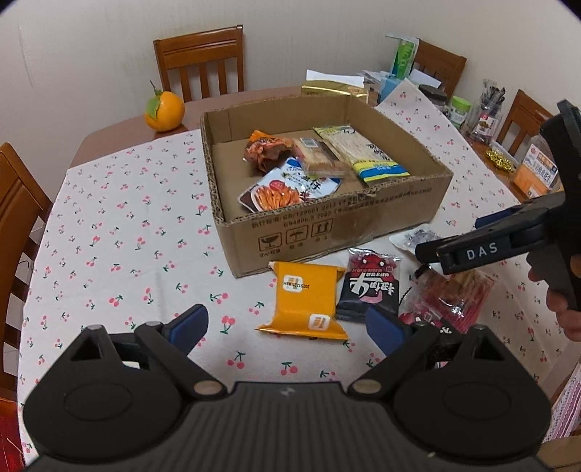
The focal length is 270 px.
Where in the image can you see an orange packet?
(305,301)
Find a black-and-red packet. Give the pixel, then the depth in centimetres.
(370,287), 22.8 cm
Where in the image can you see the desk?
(109,225)
Do you have the cardboard box in sight? True or false?
True
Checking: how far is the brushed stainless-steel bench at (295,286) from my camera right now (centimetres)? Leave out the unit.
No brushed stainless-steel bench in this image
